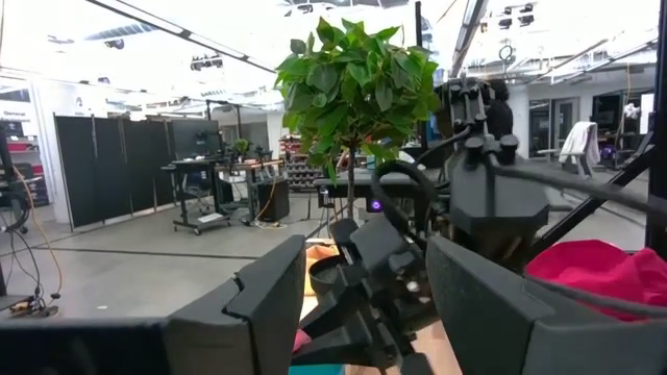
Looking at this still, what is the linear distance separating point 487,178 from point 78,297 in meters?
3.200

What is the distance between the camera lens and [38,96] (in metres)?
4.204

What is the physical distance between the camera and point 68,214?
4.245 m

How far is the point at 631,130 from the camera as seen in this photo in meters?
4.526

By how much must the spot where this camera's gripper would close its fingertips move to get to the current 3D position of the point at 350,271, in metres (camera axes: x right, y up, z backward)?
(0.001, -0.044, -0.156)

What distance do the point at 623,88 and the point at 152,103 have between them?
6786 millimetres

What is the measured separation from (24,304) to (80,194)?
7.884ft

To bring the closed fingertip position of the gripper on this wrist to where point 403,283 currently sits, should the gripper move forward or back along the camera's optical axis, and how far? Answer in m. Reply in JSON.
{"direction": "forward", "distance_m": 0.119}

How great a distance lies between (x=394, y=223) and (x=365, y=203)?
3.480 feet

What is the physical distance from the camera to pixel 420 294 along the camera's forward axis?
0.232 m

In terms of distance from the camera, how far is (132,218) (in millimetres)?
4772

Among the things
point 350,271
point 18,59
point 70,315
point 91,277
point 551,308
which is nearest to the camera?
point 551,308

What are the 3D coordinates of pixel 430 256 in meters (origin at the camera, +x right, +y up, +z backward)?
(0.028, -0.020, -0.101)

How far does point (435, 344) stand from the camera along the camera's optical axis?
0.484 meters

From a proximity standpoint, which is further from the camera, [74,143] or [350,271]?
[74,143]

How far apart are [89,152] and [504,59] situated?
5639mm

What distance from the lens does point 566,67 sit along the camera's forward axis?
4.579 m

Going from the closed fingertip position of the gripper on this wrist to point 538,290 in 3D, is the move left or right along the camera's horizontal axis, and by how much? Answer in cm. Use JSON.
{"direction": "right", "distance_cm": 3.1}

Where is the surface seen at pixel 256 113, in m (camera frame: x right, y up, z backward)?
(-1.248, 1.220, -5.288)

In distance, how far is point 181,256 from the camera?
3277mm

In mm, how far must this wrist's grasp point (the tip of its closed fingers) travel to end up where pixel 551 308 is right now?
57

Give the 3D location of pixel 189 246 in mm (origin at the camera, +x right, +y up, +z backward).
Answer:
(-1559, -588, -3559)

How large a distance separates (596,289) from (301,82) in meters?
0.520

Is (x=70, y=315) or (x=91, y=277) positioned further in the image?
(x=91, y=277)

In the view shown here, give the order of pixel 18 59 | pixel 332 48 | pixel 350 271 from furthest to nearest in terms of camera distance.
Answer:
pixel 18 59 > pixel 332 48 > pixel 350 271

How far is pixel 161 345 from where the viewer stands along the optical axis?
0.115ft

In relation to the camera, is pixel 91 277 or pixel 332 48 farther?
pixel 91 277
